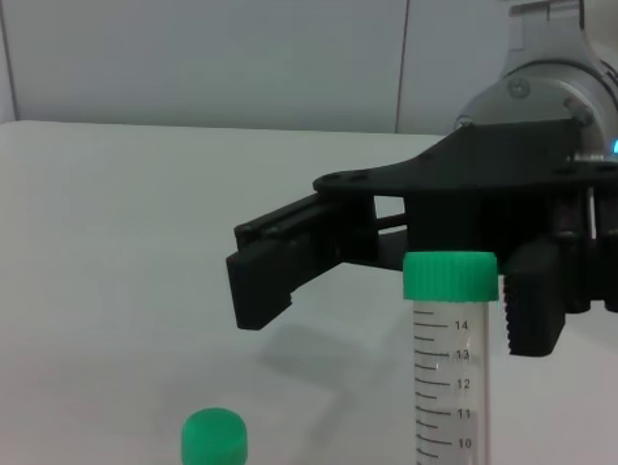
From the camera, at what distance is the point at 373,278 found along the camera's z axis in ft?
1.792

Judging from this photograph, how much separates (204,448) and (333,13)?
0.551 m

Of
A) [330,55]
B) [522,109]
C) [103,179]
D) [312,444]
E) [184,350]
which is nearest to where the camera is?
[522,109]

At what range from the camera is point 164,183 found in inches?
25.67

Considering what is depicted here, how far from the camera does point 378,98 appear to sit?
2.519 ft

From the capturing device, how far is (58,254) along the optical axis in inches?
21.59

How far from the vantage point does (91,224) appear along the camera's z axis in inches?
23.13

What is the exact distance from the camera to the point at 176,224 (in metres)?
0.595

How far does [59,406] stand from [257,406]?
0.105m

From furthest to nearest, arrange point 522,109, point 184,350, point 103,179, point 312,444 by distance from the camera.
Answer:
1. point 103,179
2. point 184,350
3. point 312,444
4. point 522,109

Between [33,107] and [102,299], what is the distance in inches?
12.94

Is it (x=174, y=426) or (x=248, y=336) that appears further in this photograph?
(x=248, y=336)

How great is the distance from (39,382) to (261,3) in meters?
0.417

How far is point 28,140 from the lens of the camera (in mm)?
714

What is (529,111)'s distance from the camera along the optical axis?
1.117 ft

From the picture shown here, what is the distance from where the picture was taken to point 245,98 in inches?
29.99

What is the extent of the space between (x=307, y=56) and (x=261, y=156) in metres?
0.111

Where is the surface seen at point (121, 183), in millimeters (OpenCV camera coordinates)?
(-155, -40, 648)

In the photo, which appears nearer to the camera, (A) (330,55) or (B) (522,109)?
(B) (522,109)

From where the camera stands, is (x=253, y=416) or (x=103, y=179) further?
(x=103, y=179)

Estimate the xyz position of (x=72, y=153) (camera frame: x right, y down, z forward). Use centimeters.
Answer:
(-21.0, -7.0, 69.4)

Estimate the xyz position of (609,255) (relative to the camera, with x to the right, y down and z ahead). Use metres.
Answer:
(0.089, 0.007, 0.245)

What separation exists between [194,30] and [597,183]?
53.8cm
